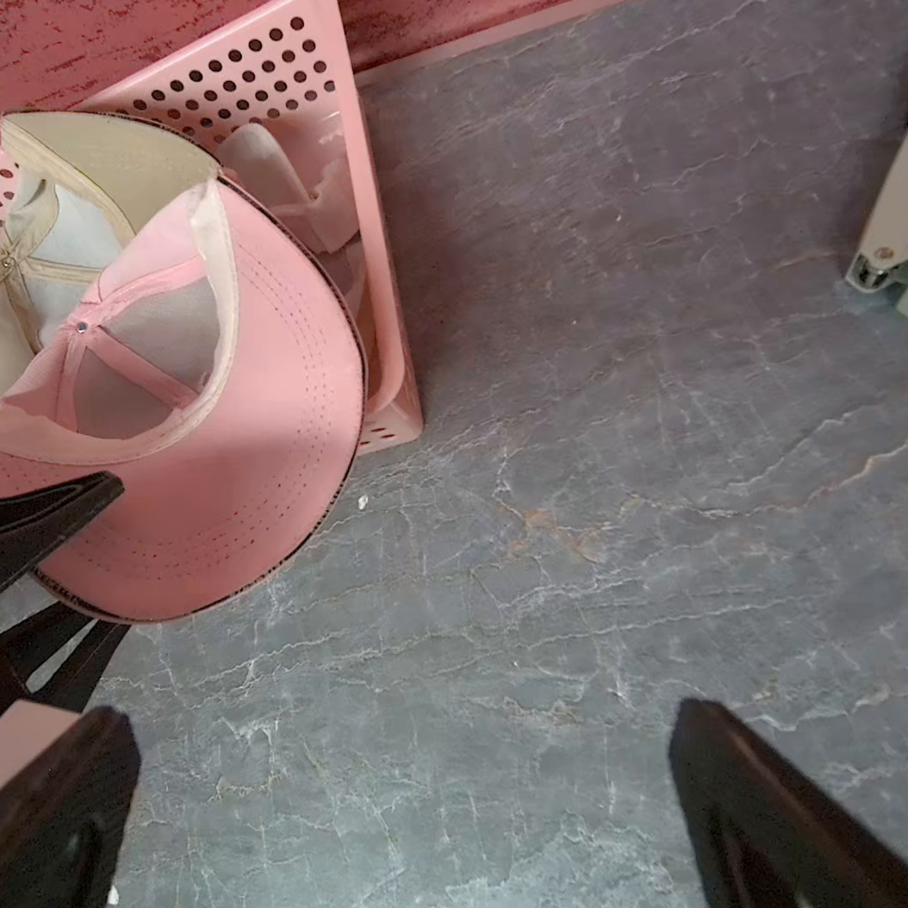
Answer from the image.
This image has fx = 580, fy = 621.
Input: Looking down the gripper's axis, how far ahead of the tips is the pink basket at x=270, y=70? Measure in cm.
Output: Close to 36.7 cm.
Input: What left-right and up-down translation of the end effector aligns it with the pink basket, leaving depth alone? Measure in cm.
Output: Shift 8.5 cm to the left and 10.3 cm up.
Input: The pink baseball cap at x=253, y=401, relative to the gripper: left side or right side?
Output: That's left.
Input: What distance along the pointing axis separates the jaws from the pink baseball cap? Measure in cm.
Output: Close to 15.3 cm.
